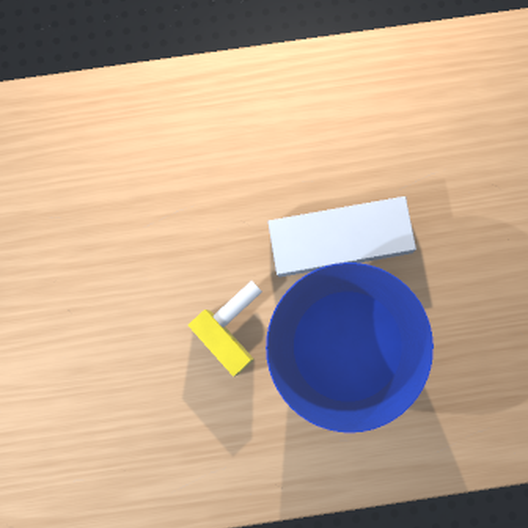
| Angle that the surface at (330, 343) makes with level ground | 0° |
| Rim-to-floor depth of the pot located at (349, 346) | 13 cm |
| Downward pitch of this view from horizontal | 83° |
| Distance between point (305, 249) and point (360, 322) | 13 cm |
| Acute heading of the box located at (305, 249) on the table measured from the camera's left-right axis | 10° |
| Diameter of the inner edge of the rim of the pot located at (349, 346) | 19 cm |
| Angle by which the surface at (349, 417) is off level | 79° |
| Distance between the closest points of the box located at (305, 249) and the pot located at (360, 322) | 2 cm |
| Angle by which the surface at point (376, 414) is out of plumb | 11° |
